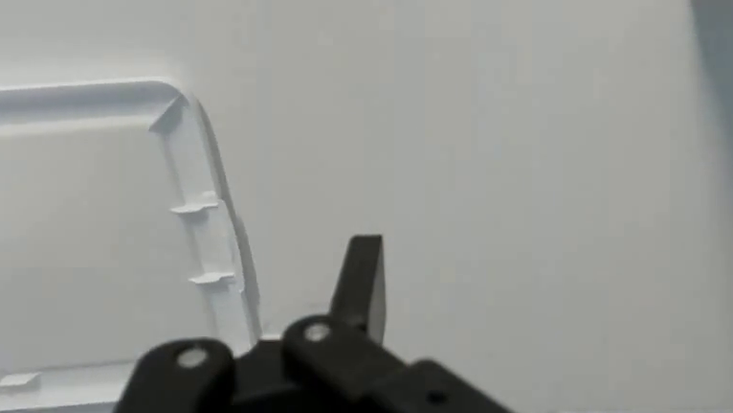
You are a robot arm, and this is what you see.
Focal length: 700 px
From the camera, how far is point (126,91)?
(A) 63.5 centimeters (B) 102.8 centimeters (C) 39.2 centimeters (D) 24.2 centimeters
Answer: C
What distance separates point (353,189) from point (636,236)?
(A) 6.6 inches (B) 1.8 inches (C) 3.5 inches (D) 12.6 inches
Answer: A
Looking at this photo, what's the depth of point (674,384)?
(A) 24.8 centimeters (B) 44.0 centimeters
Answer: B
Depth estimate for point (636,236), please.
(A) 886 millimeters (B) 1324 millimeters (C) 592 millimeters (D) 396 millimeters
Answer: D
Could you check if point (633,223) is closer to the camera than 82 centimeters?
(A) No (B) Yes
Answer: B
